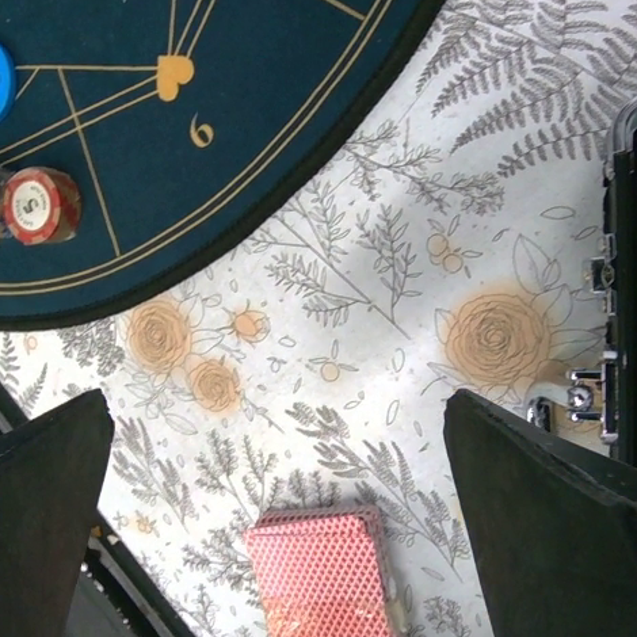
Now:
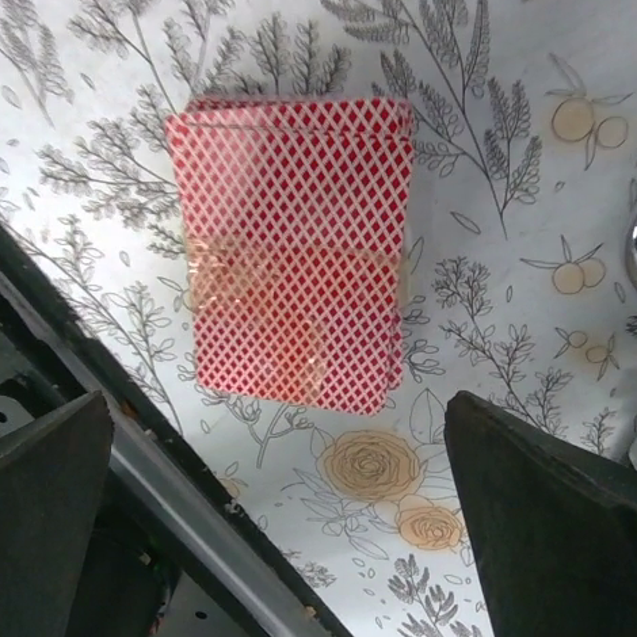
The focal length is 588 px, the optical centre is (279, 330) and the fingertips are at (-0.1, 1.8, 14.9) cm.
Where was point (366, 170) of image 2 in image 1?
[350, 554]
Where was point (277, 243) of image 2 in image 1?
[312, 599]
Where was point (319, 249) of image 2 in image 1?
[336, 602]
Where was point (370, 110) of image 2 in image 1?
[344, 522]
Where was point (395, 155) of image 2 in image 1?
[363, 544]
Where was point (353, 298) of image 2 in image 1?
[363, 633]
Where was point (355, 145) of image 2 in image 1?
[341, 541]
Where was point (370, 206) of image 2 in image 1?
[358, 574]
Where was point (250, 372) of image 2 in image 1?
out of view
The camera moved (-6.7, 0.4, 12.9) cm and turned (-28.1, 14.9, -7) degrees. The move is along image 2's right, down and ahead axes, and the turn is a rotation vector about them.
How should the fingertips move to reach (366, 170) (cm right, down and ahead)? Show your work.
Same point in image 1: (350, 554)
Lens distortion: small
With the camera's turn undone = (350, 554) rotated by (28.1, -14.9, 7) degrees = (185, 252)
Shift in x = 185 - 366 = -181 px
Pixels from centre = 185 - 279 = -94 px
Depth = (focal length × move right - pixels from centre × move ahead) / shift = (588 × (-6.7) - (-94) × 12.9) / (-181) = (-3939.6 - (-1212.6)) / (-181) = -2727 / (-181) = 15.1 cm
Right of the camera = (x - centre x) × depth / focal length = (366 - 279) × 15.1 / 588 = 2.2 cm
Down from the camera = (y - centre y) × depth / focal length = (170 - 330) × 15.1 / 588 = -4.1 cm
From the fingertips = (right, down, depth) - fingertips = (2.2, -4.1, 15.1) - (-0.1, 1.8, 14.9) = (2.3, -5.9, 0.2) cm
Is that point where the fingertips would close? no
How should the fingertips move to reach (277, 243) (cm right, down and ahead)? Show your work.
Same point in image 1: (312, 599)
Lens distortion: small
With the camera's turn undone = (312, 599) rotated by (28.1, -14.9, 7) degrees = (145, 288)
Shift in x = 145 - 277 = -132 px
Pixels from centre = 145 - 279 = -134 px
Depth = (focal length × move right - pixels from centre × move ahead) / shift = (588 × (-6.7) - (-134) × 12.9) / (-132) = (-3939.6 - (-1728.6)) / (-132) = -2211 / (-132) = 16.8 cm
Right of the camera = (x - centre x) × depth / focal length = (277 - 279) × 16.8 / 588 = -0.1 cm
Down from the camera = (y - centre y) × depth / focal length = (243 - 330) × 16.8 / 588 = -2.5 cm
From the fingertips = (right, down, depth) - fingertips = (-0.1, -2.5, 16.8) - (-0.1, 1.8, 14.9) = (0.0, -4.3, 1.9) cm
Is that point where the fingertips would close? no
